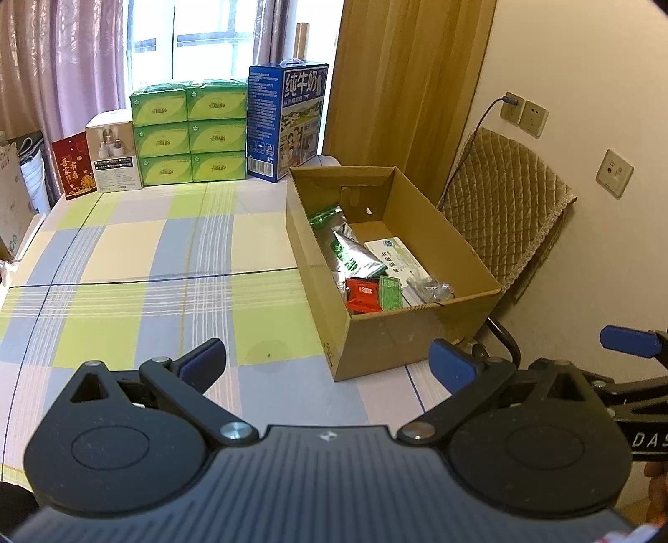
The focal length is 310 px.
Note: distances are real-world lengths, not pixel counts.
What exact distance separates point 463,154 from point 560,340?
0.647 metres

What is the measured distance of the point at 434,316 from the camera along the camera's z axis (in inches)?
13.14

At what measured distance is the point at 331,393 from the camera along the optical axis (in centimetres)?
36.9

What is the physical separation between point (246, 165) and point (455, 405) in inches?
29.07

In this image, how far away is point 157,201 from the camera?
62.9 centimetres

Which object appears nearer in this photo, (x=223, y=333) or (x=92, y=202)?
(x=223, y=333)

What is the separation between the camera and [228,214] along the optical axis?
0.622 meters

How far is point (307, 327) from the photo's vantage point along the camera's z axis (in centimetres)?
44.2

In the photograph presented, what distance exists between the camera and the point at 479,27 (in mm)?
683

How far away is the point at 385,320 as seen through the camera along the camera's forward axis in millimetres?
310

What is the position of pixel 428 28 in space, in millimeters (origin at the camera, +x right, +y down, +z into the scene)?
(291, -685, 672)

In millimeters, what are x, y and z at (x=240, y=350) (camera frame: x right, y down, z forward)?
(-118, 114, 398)

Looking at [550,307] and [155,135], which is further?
[550,307]

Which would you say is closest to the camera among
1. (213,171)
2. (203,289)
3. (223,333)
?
(223,333)

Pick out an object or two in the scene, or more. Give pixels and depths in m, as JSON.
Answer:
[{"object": "checked tabletop", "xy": [146, 259], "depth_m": 0.496}, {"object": "blue milk carton case", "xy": [288, 121], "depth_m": 0.665}]

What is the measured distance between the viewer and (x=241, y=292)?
47.6 cm

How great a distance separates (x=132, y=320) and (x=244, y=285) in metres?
0.191

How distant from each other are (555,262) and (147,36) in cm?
206.7
